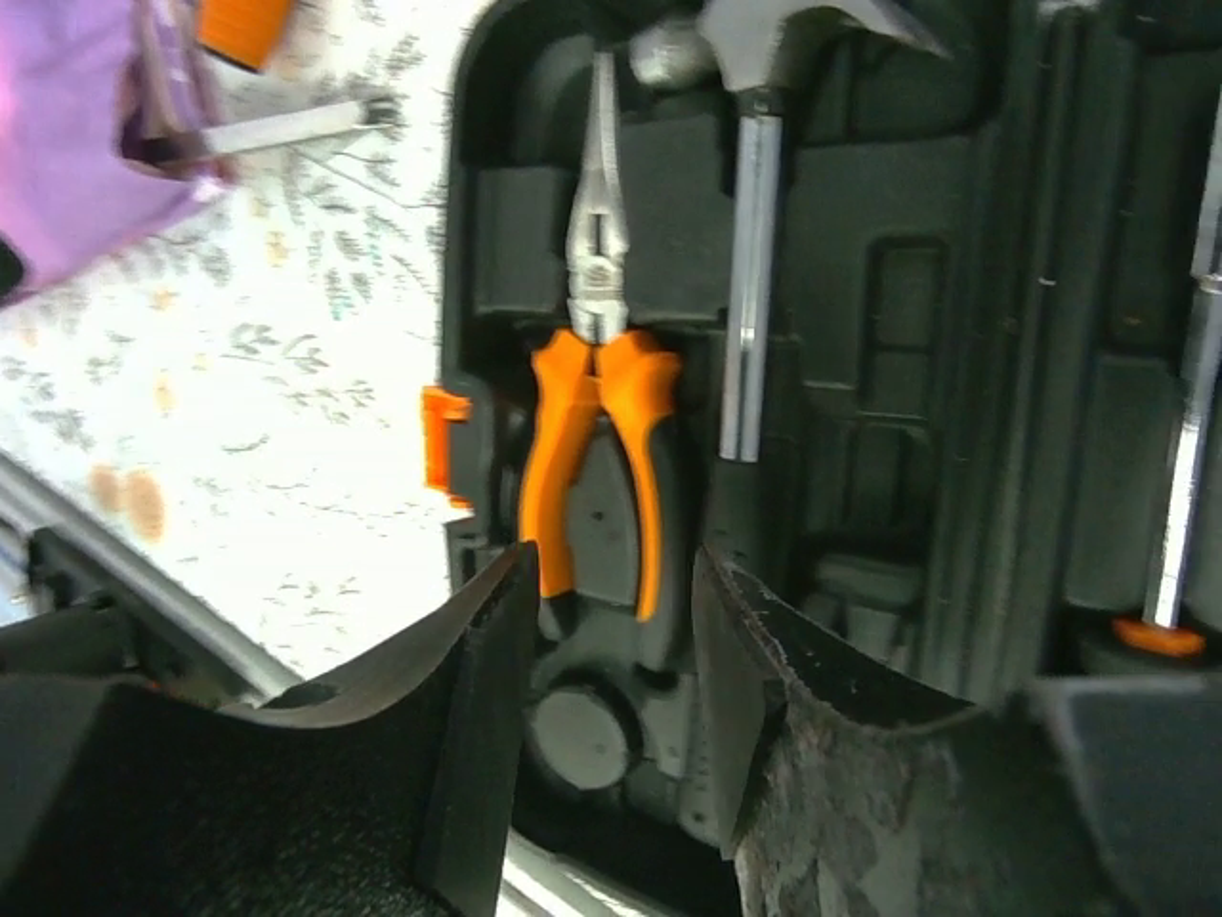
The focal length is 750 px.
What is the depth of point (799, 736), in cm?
6.2
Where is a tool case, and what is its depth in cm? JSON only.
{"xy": [990, 205], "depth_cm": 14.3}
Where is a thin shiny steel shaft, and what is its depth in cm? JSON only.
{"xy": [757, 190], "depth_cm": 16.6}
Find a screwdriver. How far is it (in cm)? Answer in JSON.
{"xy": [1159, 635], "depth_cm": 14.4}
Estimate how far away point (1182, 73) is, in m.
0.14
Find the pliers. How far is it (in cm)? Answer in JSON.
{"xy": [600, 367], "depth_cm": 20.0}
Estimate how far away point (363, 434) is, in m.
0.29
